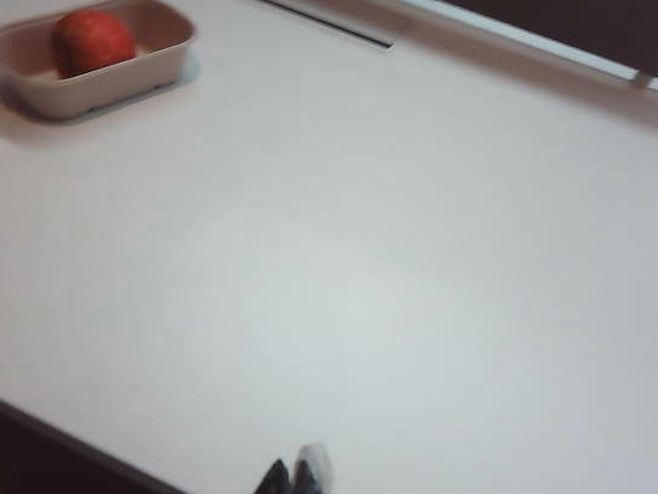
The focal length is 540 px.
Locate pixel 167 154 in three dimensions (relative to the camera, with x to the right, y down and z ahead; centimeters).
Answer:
(-14.5, -8.3, 50.0)

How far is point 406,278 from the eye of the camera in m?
0.441

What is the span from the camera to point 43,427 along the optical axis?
0.324 meters

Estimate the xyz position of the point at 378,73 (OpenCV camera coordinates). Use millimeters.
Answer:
(59, -204, 649)

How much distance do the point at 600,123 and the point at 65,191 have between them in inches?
22.99

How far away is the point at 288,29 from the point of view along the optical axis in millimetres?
688

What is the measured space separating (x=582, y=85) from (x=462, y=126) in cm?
22.1

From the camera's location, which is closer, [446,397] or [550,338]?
[446,397]

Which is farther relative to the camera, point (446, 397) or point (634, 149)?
point (634, 149)

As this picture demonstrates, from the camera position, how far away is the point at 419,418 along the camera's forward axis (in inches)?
14.13

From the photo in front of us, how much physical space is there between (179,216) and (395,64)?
1.178 feet

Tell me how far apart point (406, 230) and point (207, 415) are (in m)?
0.232

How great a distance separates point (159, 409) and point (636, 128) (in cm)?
62.2

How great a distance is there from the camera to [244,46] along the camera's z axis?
2.115ft

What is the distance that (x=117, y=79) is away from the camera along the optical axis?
19.92 inches

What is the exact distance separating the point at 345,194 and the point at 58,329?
0.838ft

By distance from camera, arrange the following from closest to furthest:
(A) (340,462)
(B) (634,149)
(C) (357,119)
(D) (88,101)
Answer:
1. (A) (340,462)
2. (D) (88,101)
3. (C) (357,119)
4. (B) (634,149)

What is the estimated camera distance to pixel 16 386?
0.337 m

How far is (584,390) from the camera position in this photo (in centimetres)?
39.3

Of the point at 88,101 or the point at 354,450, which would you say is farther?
the point at 88,101

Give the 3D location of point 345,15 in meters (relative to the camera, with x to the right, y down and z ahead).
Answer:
(0.022, -0.309, 0.736)

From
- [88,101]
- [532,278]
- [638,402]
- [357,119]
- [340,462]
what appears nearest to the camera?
[340,462]

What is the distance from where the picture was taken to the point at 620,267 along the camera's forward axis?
487 millimetres
